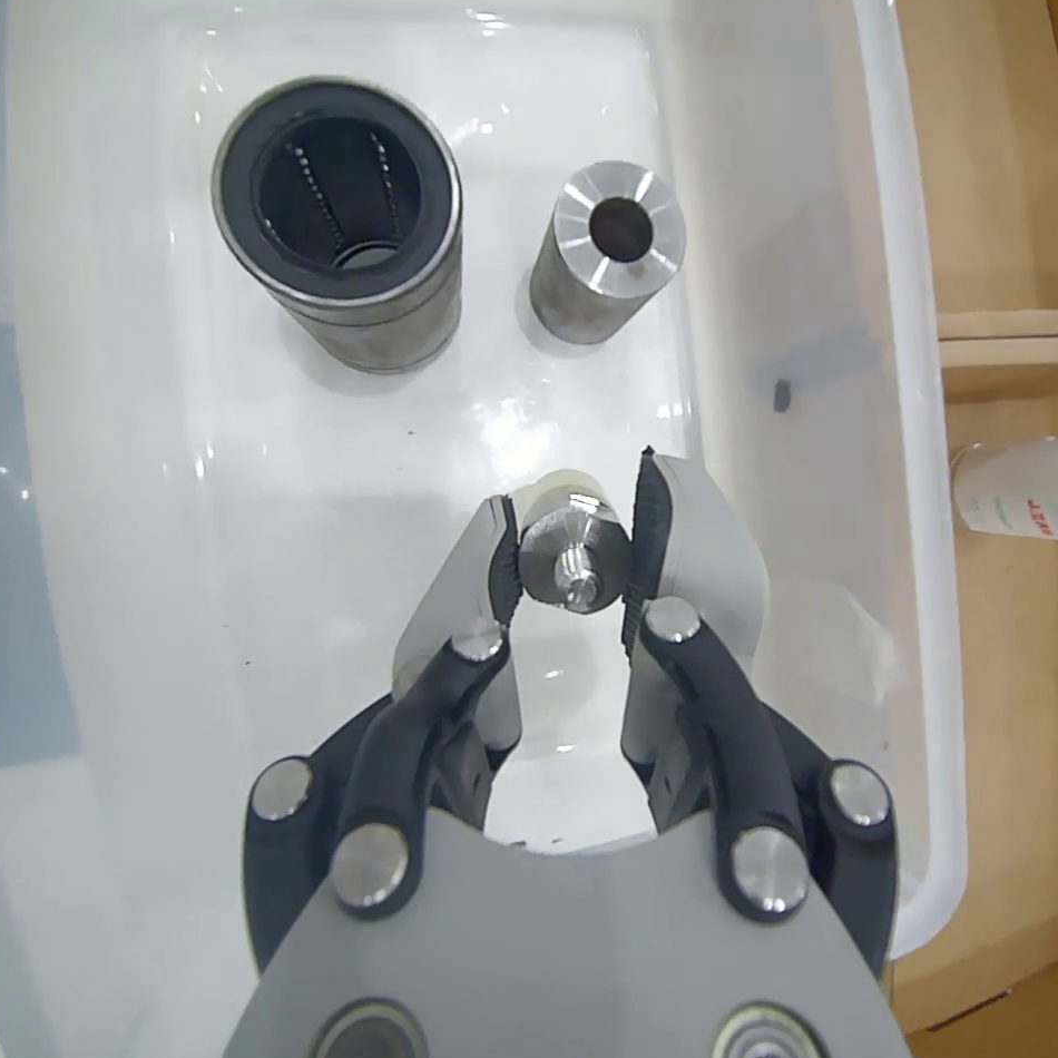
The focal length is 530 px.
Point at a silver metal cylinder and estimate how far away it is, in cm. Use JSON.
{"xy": [615, 241], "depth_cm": 15.1}
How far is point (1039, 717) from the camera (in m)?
0.249
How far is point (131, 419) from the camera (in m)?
0.163
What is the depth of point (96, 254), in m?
0.159
